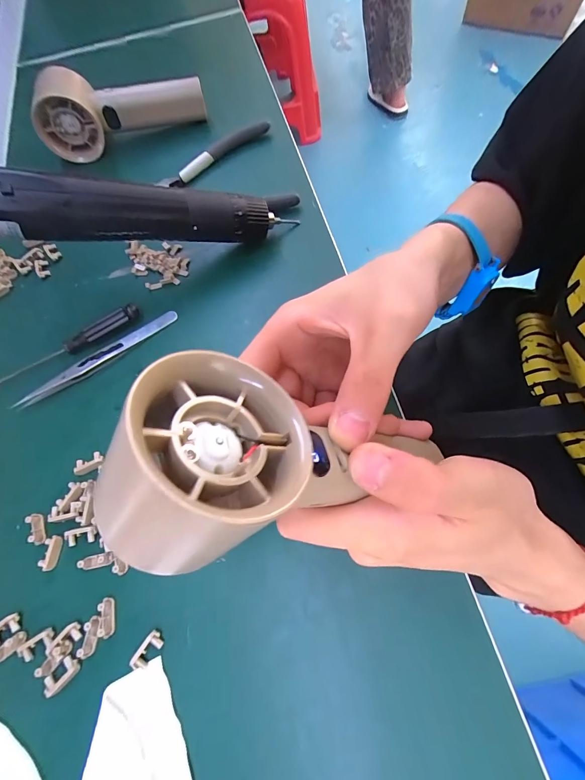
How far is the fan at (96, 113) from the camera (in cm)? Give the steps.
Edge pixels: (31, 105), (206, 120)
Actual span across the line of sight ≈ 17.8 cm
Span in the image = √((206 - 31)² + (120 - 105)²) = 176 px
Focal length ≈ 330 px
Distance = focal length · actual span / span in the image = 330 · 17.8 / 176 = 33.4 cm
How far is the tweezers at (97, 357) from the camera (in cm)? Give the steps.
Edge pixels: (14, 409), (177, 315)
Actual span across the line of sight ≈ 14.2 cm
Span in the image = √((177 - 14)² + (409 - 315)²) = 188 px
Distance = focal length · actual span / span in the image = 330 · 14.2 / 188 = 24.9 cm
